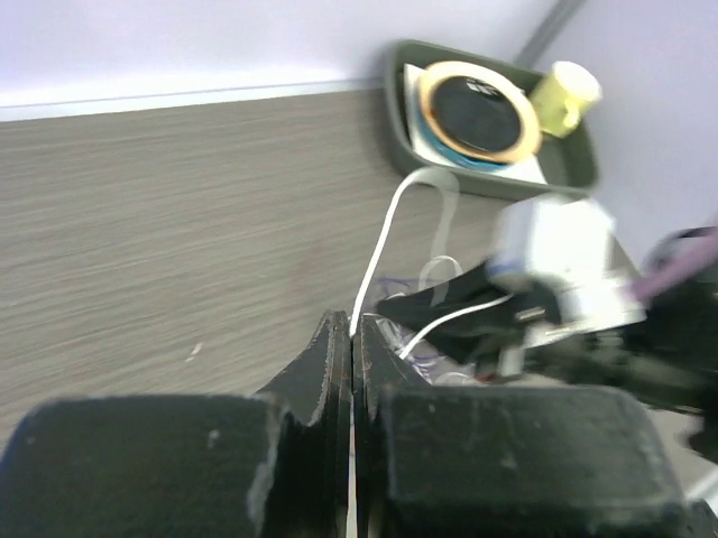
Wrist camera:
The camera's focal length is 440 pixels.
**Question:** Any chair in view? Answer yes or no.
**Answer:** no

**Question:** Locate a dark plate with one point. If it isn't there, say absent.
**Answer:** (479, 112)

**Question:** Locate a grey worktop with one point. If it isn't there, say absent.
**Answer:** (168, 224)

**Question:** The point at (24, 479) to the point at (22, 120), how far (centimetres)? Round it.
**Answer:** 63

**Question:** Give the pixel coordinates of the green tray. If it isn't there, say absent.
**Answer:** (395, 83)

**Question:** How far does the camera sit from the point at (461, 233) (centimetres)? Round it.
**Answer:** 63

